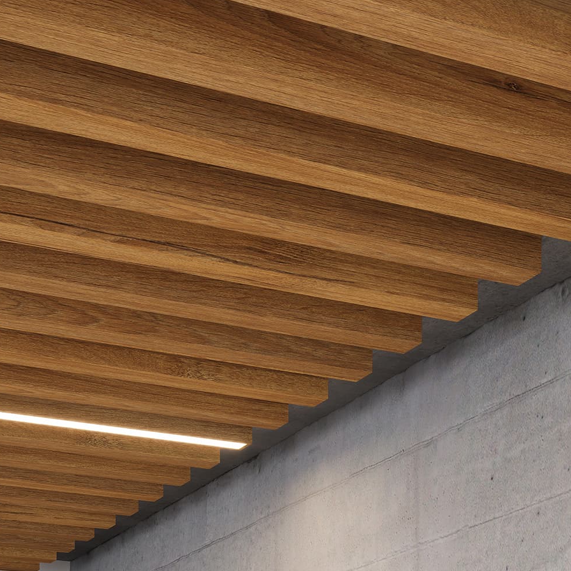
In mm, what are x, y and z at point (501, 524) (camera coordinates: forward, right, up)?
(4425, 641, -710)

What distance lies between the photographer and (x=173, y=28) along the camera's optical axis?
9.60 ft

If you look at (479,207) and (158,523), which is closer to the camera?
(479,207)

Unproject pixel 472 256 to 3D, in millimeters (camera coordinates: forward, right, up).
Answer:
(3946, 495, 76)

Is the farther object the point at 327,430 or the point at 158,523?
the point at 158,523

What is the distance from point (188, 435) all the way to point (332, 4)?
9.70ft

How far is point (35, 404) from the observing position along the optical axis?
16.9 ft

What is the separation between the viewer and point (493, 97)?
3.23m

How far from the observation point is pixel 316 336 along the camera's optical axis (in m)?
4.42

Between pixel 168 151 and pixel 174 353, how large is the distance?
1.44 m

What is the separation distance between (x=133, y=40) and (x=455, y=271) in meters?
1.40

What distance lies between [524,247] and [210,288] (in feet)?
2.89

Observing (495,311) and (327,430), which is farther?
(327,430)

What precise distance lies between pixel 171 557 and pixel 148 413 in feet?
5.72

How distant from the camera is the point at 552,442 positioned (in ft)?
14.0

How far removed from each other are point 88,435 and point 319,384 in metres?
1.00

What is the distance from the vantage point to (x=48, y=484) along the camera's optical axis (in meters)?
6.12

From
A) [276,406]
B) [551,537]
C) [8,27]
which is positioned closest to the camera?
[8,27]

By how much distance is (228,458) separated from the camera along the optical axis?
6194 millimetres

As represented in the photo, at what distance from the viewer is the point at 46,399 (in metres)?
5.02

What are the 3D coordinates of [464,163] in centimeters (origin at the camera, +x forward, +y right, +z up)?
(358, 43, 29)

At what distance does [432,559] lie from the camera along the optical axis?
15.6ft

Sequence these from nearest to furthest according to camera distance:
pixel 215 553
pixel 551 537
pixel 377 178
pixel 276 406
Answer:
pixel 377 178 → pixel 551 537 → pixel 276 406 → pixel 215 553
